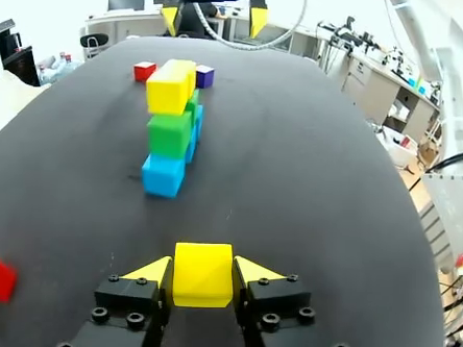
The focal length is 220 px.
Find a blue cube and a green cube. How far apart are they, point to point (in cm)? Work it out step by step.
Blue cube: at (163, 174), depth: about 17.8 cm
Green cube: at (169, 130), depth: about 16.9 cm
Offset across the image: about 3.5 cm
Depth offset = 17.8 - 16.9 = 0.9 cm
Straight-line distance = sqrt(offset across the image^2 + depth offset^2) = sqrt(3.5^2 + 0.9^2) = 3.6 cm
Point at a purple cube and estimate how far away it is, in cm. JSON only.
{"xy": [204, 73], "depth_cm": 33.8}
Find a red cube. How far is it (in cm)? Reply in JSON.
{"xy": [144, 68], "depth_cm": 34.7}
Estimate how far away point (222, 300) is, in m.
0.098
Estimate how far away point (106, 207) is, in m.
0.184
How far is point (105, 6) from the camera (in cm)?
223.8
